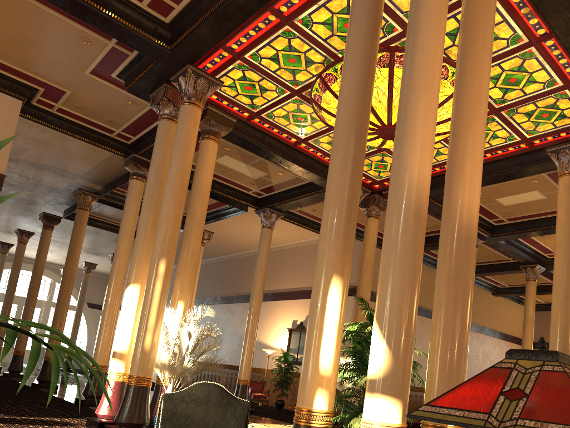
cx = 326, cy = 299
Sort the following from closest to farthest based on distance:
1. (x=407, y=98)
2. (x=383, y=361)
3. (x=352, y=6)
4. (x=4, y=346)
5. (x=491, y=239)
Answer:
(x=4, y=346) < (x=383, y=361) < (x=407, y=98) < (x=352, y=6) < (x=491, y=239)

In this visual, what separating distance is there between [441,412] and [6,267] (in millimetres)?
33835

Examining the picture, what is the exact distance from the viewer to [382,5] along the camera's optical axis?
16.6 feet

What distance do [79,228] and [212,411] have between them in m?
13.5

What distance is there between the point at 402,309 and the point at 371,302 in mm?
12777

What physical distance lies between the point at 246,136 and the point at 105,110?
10.1 ft

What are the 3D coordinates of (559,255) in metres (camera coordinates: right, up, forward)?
(4.18, 0.80, 8.60)

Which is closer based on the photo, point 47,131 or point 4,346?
point 4,346

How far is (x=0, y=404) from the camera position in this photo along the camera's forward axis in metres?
9.24

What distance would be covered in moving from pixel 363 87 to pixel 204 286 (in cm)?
1978

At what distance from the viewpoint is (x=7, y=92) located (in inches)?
371

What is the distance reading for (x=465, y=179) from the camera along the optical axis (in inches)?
182

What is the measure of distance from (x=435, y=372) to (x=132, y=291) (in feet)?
18.4

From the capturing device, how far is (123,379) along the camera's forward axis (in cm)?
783

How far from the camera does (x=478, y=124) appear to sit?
4.73m

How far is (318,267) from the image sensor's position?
15.1 ft

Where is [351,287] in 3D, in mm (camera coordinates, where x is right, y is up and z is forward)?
(942, 416, 16155)

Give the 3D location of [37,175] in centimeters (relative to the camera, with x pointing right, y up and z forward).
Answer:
(-891, 385, 1498)

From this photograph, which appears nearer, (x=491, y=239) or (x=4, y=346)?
(x=4, y=346)

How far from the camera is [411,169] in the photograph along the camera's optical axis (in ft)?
13.3

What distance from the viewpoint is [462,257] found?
4.51 m

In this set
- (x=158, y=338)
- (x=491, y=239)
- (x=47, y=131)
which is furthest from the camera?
(x=491, y=239)

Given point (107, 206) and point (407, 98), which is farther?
point (107, 206)
